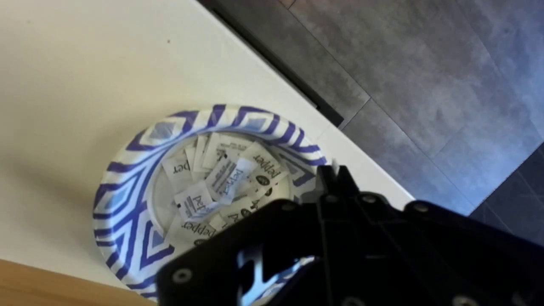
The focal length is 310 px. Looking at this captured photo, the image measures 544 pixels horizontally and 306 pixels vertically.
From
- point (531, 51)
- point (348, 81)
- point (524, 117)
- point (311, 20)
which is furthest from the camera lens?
point (524, 117)

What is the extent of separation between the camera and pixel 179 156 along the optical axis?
0.675 feet

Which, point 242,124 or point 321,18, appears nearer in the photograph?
point 242,124

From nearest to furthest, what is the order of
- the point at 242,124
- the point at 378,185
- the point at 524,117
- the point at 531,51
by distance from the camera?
the point at 242,124 → the point at 378,185 → the point at 531,51 → the point at 524,117

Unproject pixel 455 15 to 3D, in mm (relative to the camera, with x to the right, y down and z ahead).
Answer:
(731, -561, 1259)

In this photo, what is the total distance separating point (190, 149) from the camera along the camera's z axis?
0.673 feet

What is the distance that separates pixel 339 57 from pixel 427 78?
17.03 inches

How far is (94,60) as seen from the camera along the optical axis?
176 mm

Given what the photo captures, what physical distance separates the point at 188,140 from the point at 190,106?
22 millimetres

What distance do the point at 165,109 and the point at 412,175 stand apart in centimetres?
153.1

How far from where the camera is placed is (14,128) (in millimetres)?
179

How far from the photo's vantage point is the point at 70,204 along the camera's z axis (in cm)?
20.4

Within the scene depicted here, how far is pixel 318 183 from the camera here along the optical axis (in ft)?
0.505

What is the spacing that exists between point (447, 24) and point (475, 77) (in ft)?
0.996

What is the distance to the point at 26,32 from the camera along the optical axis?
0.534 ft

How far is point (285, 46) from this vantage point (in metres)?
1.139

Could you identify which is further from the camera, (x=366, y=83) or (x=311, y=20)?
(x=366, y=83)

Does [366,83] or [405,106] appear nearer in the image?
[366,83]

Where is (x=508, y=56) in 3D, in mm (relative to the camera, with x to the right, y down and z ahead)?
(1055, -441, 1406)

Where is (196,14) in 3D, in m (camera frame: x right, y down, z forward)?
(-0.045, -0.080, 0.179)

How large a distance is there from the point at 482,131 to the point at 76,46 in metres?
1.764

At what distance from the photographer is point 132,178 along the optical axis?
17.8 centimetres

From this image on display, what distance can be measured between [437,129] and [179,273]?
1.589 meters
